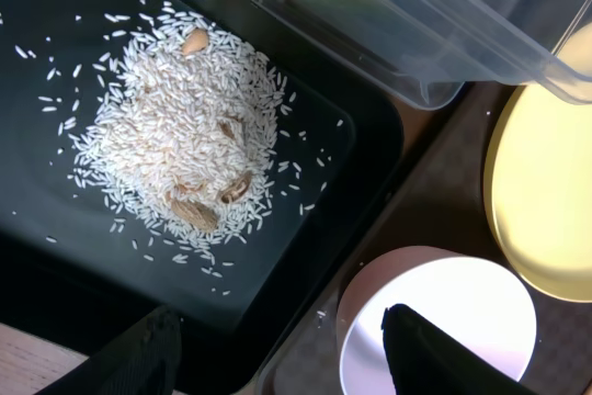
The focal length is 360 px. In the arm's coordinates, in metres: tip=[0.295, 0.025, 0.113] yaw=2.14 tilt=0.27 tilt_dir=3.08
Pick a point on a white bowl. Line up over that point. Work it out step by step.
White bowl: pixel (463, 291)
Spot straight below the gripper: (244, 208)
Error right in the picture ≈ 0.135 m
Error up in the picture ≈ -0.053 m
Picture right, in the arm's axes = (cos(yaw), sin(yaw)) = (cos(2.14), sin(2.14)) = (-0.539, 0.842)
Picture up, in the arm's axes = (-sin(yaw), cos(yaw)) = (-0.842, -0.539)
Move = error right * picture right + error up * picture up = 0.135 * (-0.539, 0.842) + (-0.053) * (-0.842, -0.539) = (-0.028, 0.142) m
New position = tip + move = (0.295, 0.025) + (-0.028, 0.142) = (0.267, 0.167) m
Length of the move = sqrt((-0.028)^2 + 0.142^2) = 0.145 m
Already lined up (within 0.02 m)? 0.145 >= 0.02, so no
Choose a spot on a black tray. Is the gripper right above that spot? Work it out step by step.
Black tray: pixel (70, 290)
Spot straight below the gripper: (244, 208)
Error right in the picture ≈ -0.101 m
Error up in the picture ≈ -0.045 m
Picture right, in the arm's axes = (cos(yaw), sin(yaw)) = (cos(2.14), sin(2.14)) = (-0.539, 0.842)
Picture up, in the arm's axes = (-sin(yaw), cos(yaw)) = (-0.842, -0.539)
Move = error right * picture right + error up * picture up = -0.101 * (-0.539, 0.842) + (-0.045) * (-0.842, -0.539) = (0.092, -0.061) m
New position = tip + move = (0.295, 0.025) + (0.092, -0.061) = (0.387, -0.036) m
Length of the move = sqrt(0.092^2 + (-0.061)^2) = 0.110 m
Lined up (within 0.02 m)? 0.110 >= 0.02, so no
